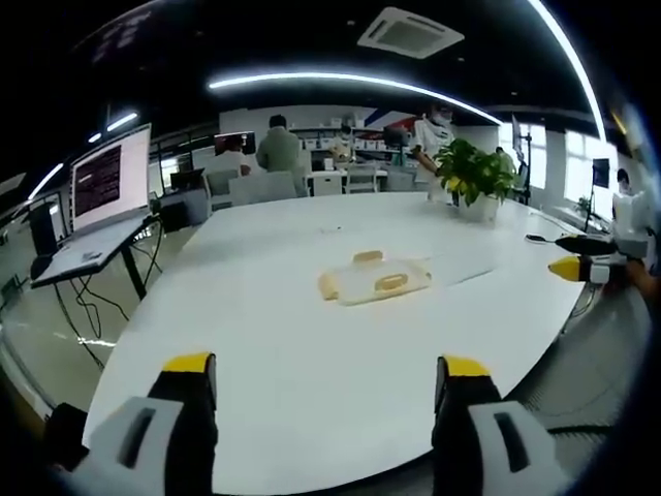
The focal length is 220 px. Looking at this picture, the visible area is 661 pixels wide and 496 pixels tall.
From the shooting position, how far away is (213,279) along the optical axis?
1.357ft

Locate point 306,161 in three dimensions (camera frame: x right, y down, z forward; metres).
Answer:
(-0.308, -1.389, 2.981)

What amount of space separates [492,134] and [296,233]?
263.54 inches

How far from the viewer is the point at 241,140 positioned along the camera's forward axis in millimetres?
2295

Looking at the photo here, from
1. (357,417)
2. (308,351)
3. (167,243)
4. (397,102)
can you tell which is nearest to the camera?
(357,417)

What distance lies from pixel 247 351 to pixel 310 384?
95mm

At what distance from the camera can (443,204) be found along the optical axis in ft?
3.337

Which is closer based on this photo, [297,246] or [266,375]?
[266,375]

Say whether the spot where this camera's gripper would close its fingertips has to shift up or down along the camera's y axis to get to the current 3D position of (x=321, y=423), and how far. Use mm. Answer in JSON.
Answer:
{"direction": "down", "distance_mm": 106}

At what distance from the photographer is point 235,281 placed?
406 mm

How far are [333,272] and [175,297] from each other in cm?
32.4

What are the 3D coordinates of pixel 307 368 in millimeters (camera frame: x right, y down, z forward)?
(-23, 127, 225)

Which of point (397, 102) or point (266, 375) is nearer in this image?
point (266, 375)

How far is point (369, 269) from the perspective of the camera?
1.338ft

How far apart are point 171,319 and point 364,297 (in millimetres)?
328

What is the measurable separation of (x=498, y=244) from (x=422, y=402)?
0.581 m

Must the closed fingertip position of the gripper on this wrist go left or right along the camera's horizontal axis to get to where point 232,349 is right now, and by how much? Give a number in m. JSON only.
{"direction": "left", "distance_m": 0.121}

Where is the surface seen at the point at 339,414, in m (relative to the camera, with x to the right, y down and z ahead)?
(0.012, 0.152, 0.169)

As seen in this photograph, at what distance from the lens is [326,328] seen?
0.941 feet

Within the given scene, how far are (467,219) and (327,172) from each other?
2813 mm

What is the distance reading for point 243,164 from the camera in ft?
6.907

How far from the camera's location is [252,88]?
3.684 m

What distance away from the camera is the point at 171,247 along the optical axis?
9.614 feet

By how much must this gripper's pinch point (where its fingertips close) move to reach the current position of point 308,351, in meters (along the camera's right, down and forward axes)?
(-0.021, 0.066, 0.124)

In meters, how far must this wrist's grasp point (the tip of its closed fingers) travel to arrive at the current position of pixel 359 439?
0.120

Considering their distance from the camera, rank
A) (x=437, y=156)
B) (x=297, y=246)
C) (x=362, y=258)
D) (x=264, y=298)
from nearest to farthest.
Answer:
(x=264, y=298), (x=362, y=258), (x=297, y=246), (x=437, y=156)
